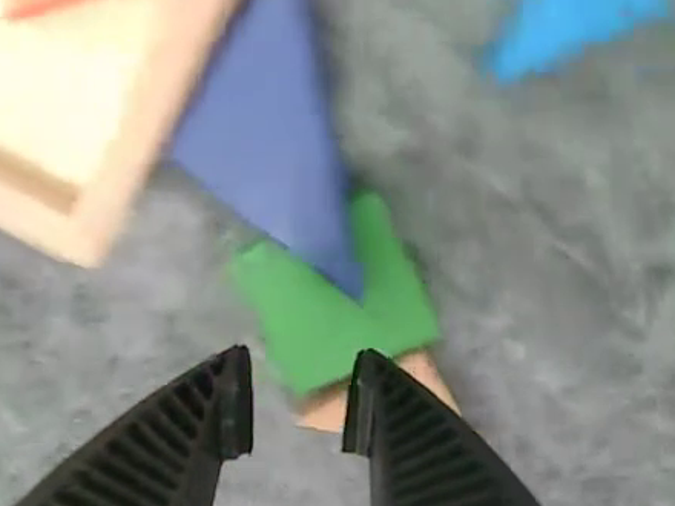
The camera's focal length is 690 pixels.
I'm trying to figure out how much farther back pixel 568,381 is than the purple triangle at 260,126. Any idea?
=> 0.035 m
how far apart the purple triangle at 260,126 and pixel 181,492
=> 0.070 m
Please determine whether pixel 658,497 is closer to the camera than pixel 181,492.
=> no
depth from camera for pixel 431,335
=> 0.150 m
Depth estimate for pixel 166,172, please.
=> 0.144 m
